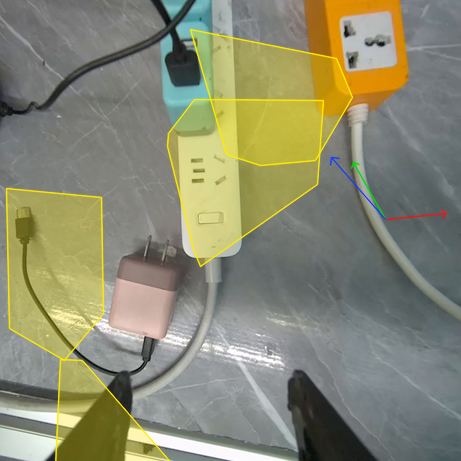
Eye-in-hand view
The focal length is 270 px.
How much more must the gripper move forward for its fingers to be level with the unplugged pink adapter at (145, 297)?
7.9 cm
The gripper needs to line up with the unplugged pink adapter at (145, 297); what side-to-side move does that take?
4.5 cm left
